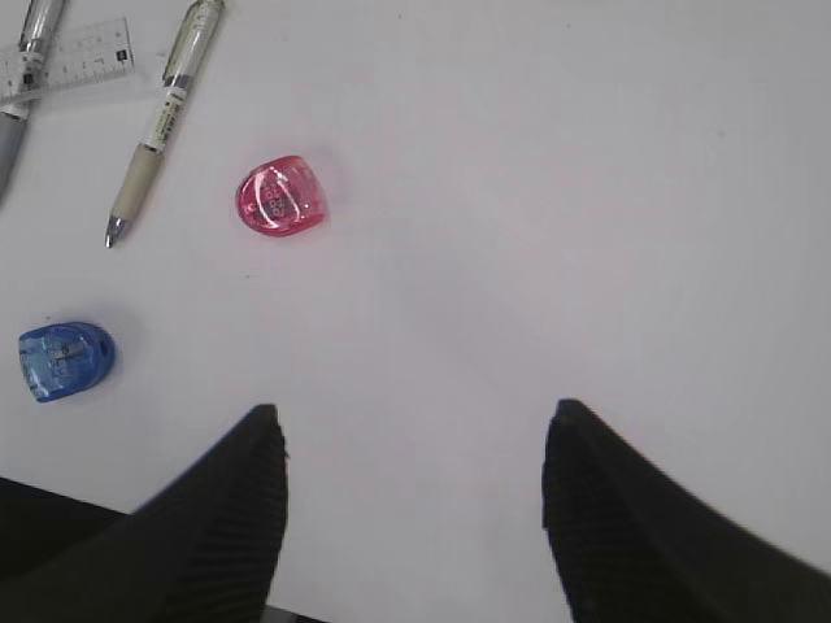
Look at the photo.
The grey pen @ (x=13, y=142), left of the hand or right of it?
Left
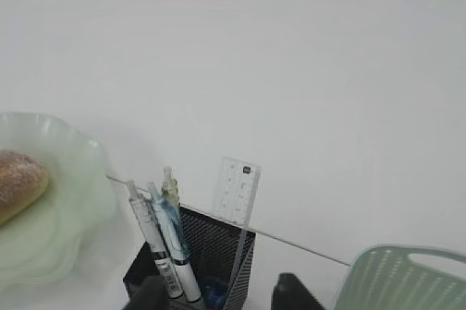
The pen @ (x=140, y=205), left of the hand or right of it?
Left
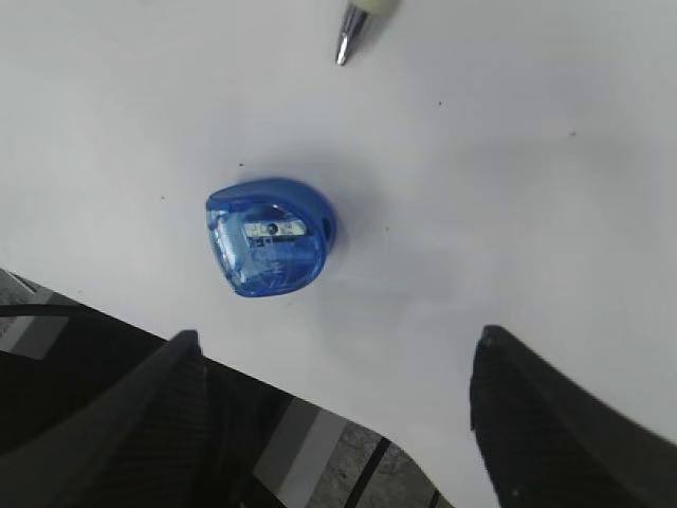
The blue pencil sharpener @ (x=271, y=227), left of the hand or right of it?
Left
